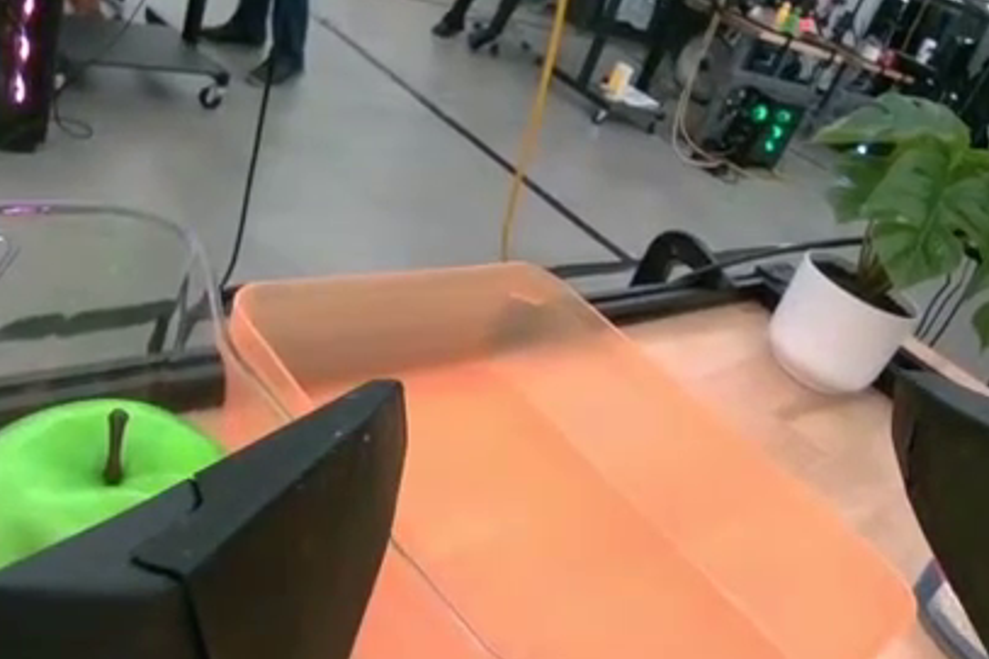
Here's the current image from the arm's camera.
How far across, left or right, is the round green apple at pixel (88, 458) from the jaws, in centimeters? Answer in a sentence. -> For the fingers to line up with the round green apple at pixel (88, 458), the hand should shift 14.4 cm left.
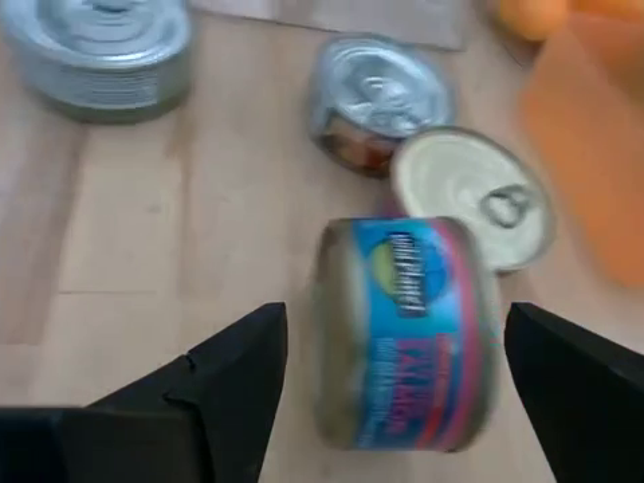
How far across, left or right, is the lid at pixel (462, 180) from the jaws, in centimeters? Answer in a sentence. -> For the fingers to line up with the lid at pixel (462, 180), the hand should shift 4.3 cm right.
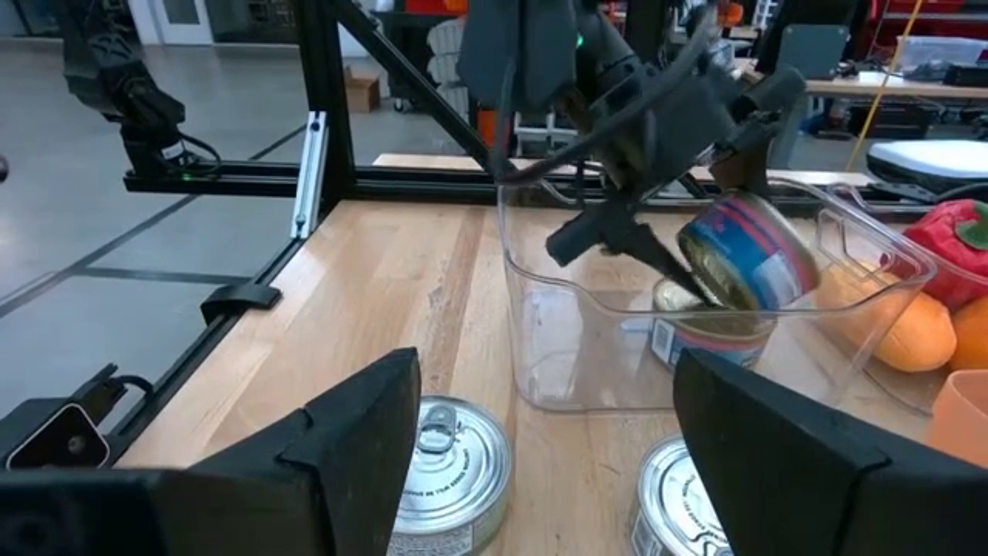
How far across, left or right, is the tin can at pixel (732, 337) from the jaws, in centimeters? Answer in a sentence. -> For the fingers to line up with the tin can at pixel (732, 337), the hand should shift 12.4 cm right.
